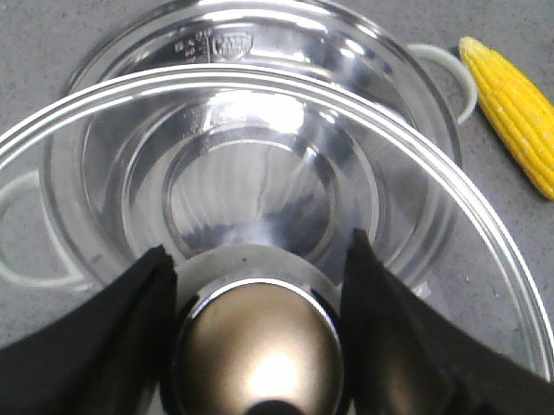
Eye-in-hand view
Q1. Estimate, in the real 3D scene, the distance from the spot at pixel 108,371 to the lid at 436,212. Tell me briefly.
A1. Around 226 millimetres, point to point.

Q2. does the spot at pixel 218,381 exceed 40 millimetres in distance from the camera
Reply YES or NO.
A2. YES

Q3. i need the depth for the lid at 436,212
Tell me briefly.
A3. 267 millimetres or so.

